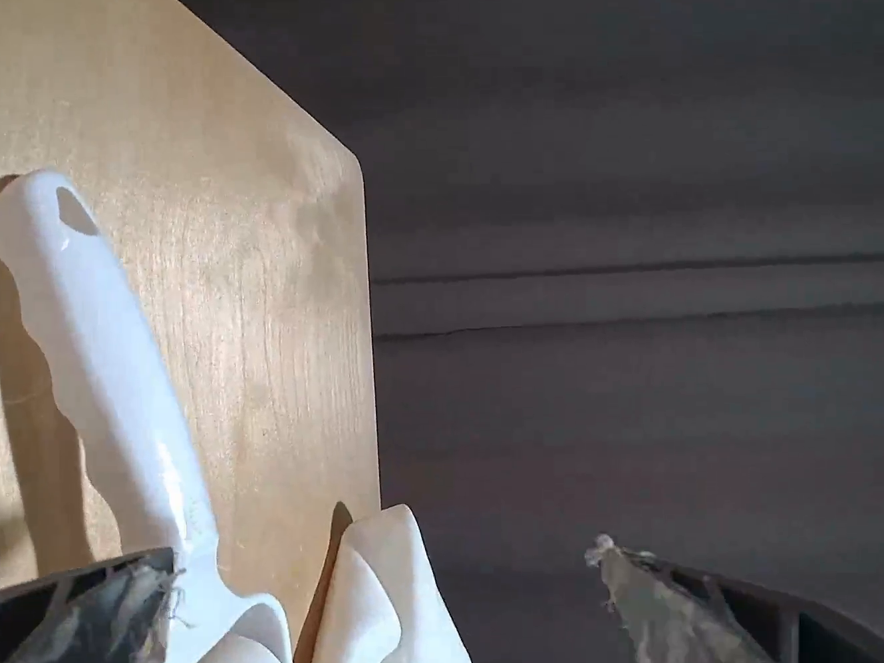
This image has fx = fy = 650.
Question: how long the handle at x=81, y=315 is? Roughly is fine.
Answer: 10 cm

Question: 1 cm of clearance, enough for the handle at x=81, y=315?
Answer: Nope

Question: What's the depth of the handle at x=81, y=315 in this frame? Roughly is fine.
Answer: 15 cm

